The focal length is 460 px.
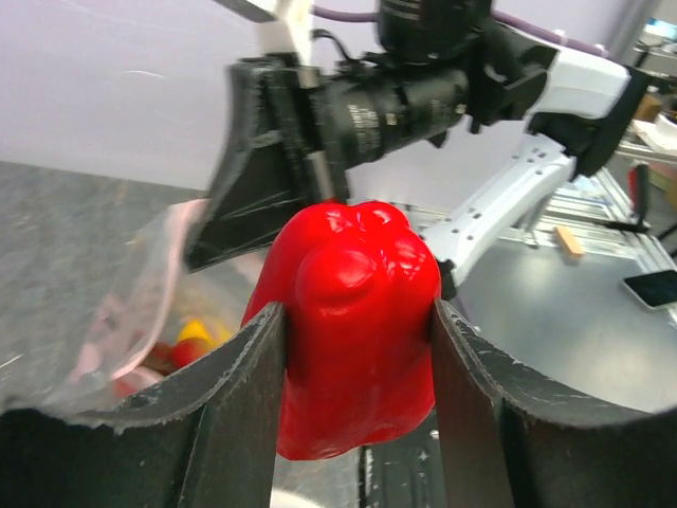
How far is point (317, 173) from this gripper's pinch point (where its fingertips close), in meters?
0.129

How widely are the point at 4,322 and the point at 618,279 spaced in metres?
0.886

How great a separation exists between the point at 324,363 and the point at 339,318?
16mm

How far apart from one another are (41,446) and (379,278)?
98mm

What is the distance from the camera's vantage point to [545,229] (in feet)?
2.753

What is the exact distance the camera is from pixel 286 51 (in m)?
0.248

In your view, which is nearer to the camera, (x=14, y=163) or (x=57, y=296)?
(x=57, y=296)

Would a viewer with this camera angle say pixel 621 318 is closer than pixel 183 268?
No

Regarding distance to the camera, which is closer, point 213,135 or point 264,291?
point 264,291

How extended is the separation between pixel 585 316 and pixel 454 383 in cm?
68.0

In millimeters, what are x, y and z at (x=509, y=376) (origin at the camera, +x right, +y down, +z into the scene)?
(33, 23, 85)

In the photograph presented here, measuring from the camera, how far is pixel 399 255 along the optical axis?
13.5cm

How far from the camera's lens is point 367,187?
810 millimetres

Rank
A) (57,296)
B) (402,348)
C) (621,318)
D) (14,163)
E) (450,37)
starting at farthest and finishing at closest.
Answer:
1. (14,163)
2. (621,318)
3. (57,296)
4. (450,37)
5. (402,348)

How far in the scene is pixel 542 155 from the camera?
505 mm

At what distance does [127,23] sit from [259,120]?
53.1cm

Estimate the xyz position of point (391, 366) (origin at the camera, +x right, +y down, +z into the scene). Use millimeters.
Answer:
(17, 34, 139)

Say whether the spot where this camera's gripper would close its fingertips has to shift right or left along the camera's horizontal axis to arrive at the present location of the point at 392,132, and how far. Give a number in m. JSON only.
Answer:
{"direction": "right", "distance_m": 0.027}

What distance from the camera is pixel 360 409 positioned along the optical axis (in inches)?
5.61

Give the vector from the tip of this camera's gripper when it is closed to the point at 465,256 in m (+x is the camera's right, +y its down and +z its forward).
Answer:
(0.130, -0.016, 0.333)

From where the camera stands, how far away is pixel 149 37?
657mm

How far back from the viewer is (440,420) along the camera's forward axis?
118mm

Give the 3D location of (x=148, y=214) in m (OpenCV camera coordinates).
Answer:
(-0.286, -0.060, 0.707)

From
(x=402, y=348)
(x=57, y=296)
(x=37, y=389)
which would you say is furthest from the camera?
(x=57, y=296)

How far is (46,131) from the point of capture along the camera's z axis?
75.8 cm

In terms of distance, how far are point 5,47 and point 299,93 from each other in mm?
657

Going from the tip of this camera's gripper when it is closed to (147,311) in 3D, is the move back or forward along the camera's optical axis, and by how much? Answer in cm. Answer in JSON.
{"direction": "forward", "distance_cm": 11.3}
